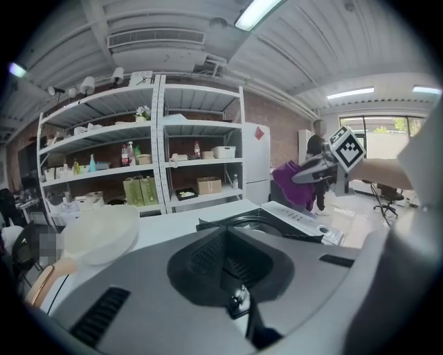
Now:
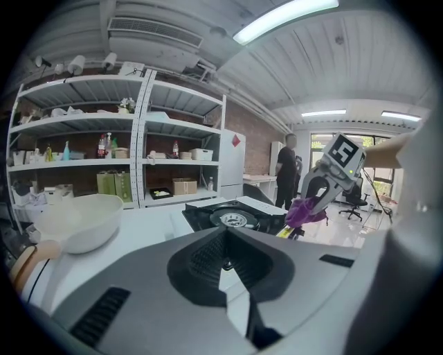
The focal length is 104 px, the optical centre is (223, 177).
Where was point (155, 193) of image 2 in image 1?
[180, 194]
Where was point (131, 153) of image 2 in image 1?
[154, 158]
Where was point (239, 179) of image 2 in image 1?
[265, 175]
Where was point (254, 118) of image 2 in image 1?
[276, 106]
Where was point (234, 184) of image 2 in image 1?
[261, 180]
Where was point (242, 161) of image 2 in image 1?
[268, 155]
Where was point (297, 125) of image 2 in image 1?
[323, 109]
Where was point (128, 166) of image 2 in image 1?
[152, 170]
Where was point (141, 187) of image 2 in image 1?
[166, 190]
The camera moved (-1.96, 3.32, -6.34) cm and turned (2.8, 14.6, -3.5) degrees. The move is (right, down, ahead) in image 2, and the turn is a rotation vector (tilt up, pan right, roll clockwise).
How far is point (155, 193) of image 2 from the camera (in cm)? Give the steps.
In image 1: (180, 194)
Lens distortion: too large to triangulate
Depth by eye ≈ 109.4 cm
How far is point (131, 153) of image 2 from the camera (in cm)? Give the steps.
In image 1: (154, 158)
Lens distortion: too large to triangulate
Depth by eye ≈ 77.4 cm
